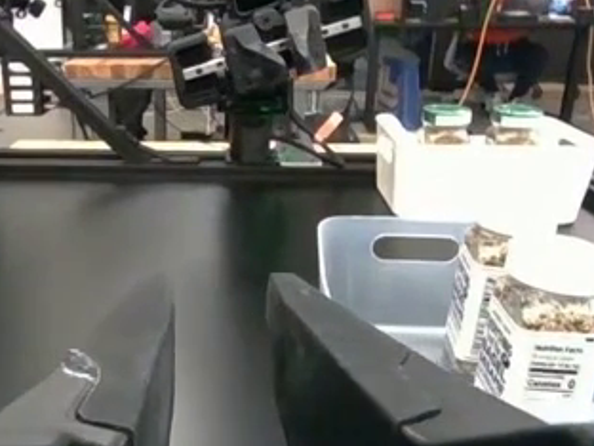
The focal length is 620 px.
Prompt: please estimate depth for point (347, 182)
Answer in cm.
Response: 76 cm

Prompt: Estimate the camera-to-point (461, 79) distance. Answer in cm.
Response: 397 cm

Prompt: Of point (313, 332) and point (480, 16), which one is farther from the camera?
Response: point (480, 16)

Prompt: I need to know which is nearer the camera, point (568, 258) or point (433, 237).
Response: point (568, 258)

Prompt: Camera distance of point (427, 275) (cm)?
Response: 45 cm

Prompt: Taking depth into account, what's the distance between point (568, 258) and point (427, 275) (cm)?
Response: 15 cm

